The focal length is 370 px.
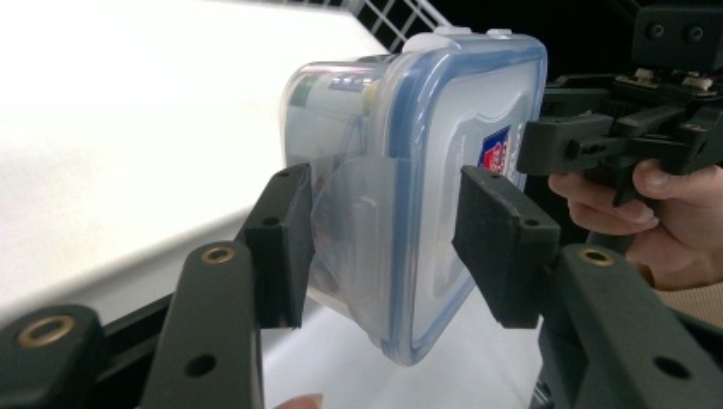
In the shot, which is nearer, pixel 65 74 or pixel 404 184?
pixel 404 184

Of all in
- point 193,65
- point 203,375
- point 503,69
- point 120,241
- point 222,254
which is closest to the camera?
point 203,375

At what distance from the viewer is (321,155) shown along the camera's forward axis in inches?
4.49

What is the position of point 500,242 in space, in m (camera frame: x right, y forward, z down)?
(0.031, 0.083, 0.009)

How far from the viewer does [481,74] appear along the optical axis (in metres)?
0.116

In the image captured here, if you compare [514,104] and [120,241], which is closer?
[514,104]

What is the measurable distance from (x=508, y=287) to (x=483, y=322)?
1.553 feet

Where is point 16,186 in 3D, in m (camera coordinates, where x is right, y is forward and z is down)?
(-0.286, 0.304, -0.015)

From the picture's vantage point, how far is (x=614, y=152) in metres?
0.164

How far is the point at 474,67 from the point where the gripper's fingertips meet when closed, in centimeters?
4.6

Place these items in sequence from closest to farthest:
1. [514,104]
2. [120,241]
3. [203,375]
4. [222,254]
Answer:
1. [203,375]
2. [222,254]
3. [514,104]
4. [120,241]

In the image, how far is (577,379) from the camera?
6.5 centimetres

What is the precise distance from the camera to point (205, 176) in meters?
0.412

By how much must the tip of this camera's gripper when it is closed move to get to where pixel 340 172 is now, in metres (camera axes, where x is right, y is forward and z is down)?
(-0.011, 0.000, -0.005)

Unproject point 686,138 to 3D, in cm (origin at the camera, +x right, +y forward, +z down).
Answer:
(13.9, 15.7, -2.8)

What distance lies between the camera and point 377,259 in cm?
10.7

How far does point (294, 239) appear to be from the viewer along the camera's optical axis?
84mm

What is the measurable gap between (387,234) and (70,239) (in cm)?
31.6

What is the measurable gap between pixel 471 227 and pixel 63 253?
12.99 inches

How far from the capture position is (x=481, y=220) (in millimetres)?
92

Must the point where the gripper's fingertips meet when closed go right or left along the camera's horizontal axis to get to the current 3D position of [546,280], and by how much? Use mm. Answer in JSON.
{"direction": "right", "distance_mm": 34}

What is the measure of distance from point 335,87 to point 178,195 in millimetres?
327

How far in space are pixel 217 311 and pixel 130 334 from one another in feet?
0.071

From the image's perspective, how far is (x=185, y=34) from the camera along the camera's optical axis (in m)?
0.543

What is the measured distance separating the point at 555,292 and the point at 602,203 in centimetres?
18.1

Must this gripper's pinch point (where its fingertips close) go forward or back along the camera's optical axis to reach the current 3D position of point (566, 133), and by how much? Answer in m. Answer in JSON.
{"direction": "forward", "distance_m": 0.054}

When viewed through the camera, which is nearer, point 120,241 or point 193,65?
point 120,241
